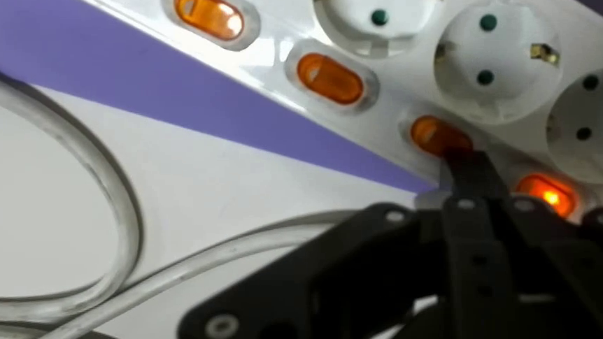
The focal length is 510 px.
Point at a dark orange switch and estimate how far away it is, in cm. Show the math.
Location: (434, 133)
Edge pixels: (412, 124), (458, 149)
Size in pixels = √((458 - 412)² + (149 - 124)²) = 52 px
Actual size ≈ 1.7 cm
Distance = focal length · actual size / size in pixels = 510 · 1.7 / 52 = 16.7 cm
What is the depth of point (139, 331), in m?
0.249
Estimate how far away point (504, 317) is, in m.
0.080
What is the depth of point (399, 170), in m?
0.216
